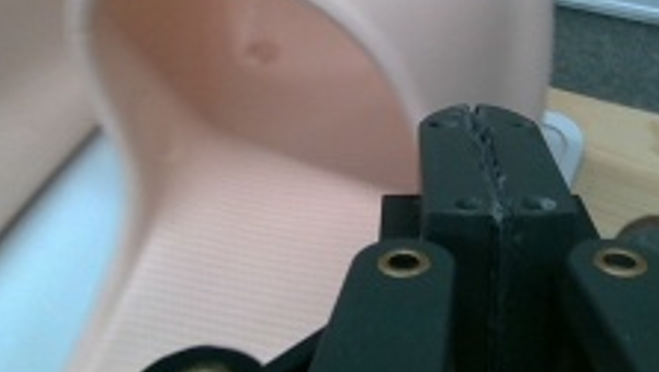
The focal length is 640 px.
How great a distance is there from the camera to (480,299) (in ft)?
0.260

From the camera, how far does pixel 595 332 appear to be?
63 millimetres

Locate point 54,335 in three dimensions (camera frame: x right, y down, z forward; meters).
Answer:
(-0.077, 0.042, 0.201)

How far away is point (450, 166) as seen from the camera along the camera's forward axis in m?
0.087

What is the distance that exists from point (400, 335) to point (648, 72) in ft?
3.876

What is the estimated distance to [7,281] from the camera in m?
0.216

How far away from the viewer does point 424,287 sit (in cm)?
6.8

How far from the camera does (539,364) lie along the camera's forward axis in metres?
0.079

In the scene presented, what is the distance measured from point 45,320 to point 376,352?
16.9 cm

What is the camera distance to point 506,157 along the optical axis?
8.8cm

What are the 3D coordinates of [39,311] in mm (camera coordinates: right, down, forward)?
(-84, 36, 206)

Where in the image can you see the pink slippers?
[285,69]

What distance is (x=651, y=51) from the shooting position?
1095mm
